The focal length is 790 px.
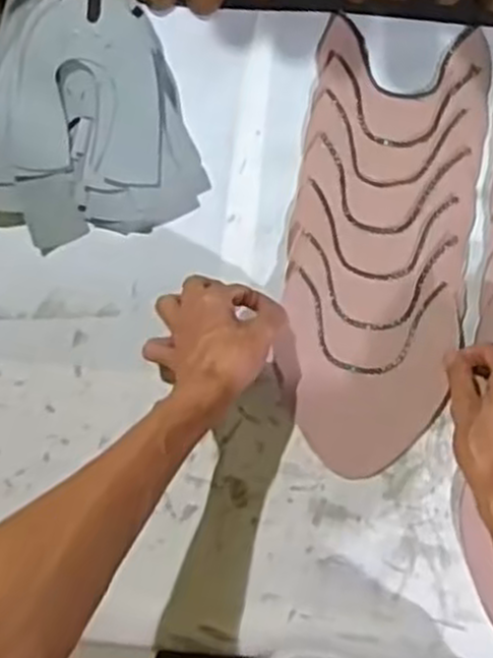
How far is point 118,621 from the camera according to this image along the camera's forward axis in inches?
27.24

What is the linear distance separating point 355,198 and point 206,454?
0.26 meters

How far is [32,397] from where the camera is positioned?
0.74 metres

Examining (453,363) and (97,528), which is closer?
(97,528)

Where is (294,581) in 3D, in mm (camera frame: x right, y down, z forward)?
(43, 199, 689)

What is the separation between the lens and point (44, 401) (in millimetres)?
740

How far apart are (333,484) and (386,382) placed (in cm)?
9.6

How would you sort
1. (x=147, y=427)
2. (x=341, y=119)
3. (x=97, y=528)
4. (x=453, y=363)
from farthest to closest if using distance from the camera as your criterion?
(x=341, y=119)
(x=453, y=363)
(x=147, y=427)
(x=97, y=528)

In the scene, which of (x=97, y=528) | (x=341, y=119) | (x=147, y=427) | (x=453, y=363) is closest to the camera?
(x=97, y=528)

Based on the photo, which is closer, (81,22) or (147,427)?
(147,427)

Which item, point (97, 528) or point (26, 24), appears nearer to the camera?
point (97, 528)

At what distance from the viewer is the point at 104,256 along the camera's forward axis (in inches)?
29.29

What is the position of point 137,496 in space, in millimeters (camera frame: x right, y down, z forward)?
(-62, 95, 502)

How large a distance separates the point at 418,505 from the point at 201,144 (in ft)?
1.25

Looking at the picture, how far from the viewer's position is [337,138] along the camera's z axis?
0.73m

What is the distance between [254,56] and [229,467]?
1.275 ft

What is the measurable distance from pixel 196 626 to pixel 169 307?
25.3cm

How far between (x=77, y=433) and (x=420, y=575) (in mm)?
314

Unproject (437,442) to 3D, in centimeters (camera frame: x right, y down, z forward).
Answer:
(16.6, 9.4, 68.7)

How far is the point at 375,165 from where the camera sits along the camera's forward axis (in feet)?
2.37

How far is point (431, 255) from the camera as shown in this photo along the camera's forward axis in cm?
70.4

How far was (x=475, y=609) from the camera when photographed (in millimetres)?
665

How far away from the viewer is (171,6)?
76.9cm
